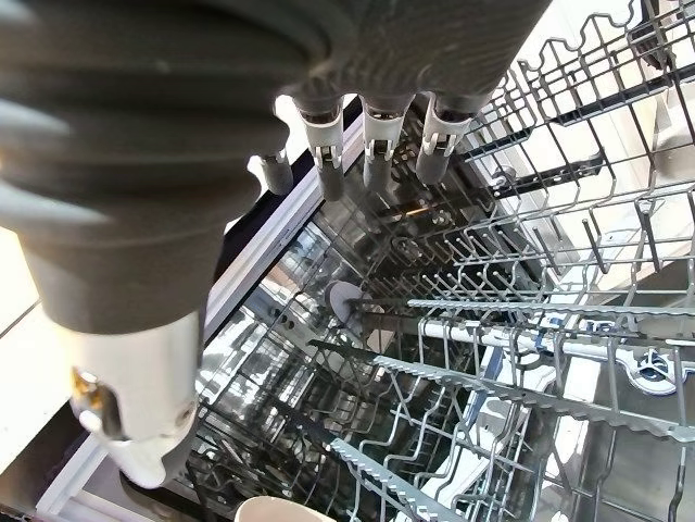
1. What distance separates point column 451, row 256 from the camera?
Close to 46.6 centimeters.
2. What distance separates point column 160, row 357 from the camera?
Close to 6.6 centimeters.
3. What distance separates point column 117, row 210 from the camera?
Close to 4.7 centimeters.
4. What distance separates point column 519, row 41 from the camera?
Close to 7.6 centimeters.
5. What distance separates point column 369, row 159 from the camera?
Close to 18.3 centimeters.
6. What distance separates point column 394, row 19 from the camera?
Close to 6.3 centimeters.
